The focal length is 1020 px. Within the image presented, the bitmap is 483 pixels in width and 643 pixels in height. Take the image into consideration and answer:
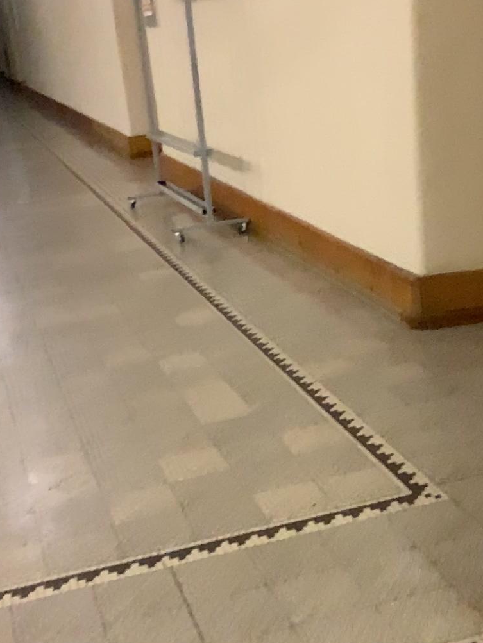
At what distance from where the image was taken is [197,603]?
2411 mm

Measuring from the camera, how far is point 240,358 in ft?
13.5

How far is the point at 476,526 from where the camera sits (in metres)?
2.60

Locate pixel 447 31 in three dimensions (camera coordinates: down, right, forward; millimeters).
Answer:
(-1107, 789, 3967)

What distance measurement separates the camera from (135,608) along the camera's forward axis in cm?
242

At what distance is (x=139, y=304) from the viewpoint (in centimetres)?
495

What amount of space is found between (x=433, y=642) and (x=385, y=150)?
265cm

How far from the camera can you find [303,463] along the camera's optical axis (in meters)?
3.10

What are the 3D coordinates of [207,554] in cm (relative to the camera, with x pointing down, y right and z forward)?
(61, -9, 264)

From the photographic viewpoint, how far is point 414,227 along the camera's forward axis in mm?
4182

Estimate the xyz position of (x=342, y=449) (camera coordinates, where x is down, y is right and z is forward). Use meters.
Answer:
(0.40, 0.31, 3.17)

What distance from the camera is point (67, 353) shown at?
14.3 ft

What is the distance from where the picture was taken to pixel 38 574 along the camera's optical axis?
262 cm
